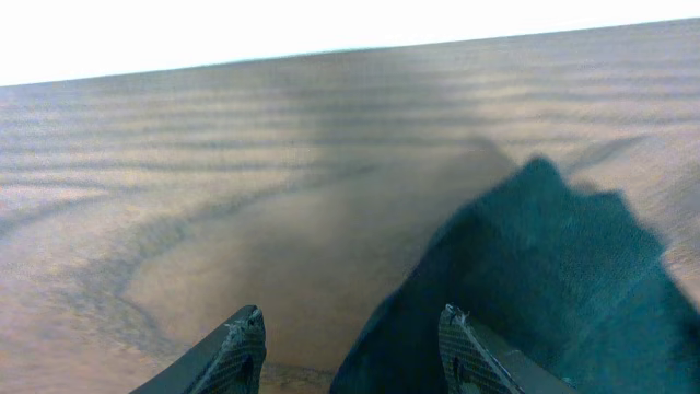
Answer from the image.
From the camera, how far is the spot at (26, 377)?
1. 0.040m 2. 0.066m 3. 0.109m
Answer:
3. 0.109m
Of the spot at (549, 59) and the spot at (372, 180), which has the smaller depth?
1. the spot at (372, 180) 2. the spot at (549, 59)
Answer:
1. the spot at (372, 180)
Which one's further back, the spot at (143, 108) or the spot at (407, 367)?
1. the spot at (143, 108) 2. the spot at (407, 367)
Answer:
1. the spot at (143, 108)
Estimate the true distance between the spot at (143, 108) and the spot at (549, 59).
1. 0.183m 2. 0.070m 3. 0.113m 4. 0.295m
Answer:
1. 0.183m
Next, the distance between the spot at (372, 180) and the spot at (407, 367).
1. 0.102m 2. 0.065m 3. 0.042m
Answer:
2. 0.065m
Tell me the distance between the spot at (193, 302) and the spot at (354, 336).
1. 0.055m 2. 0.107m
Answer:
1. 0.055m
Guess how far the spot at (193, 302) is from the lens.
1. 0.056m 2. 0.027m 3. 0.117m
Answer:
3. 0.117m
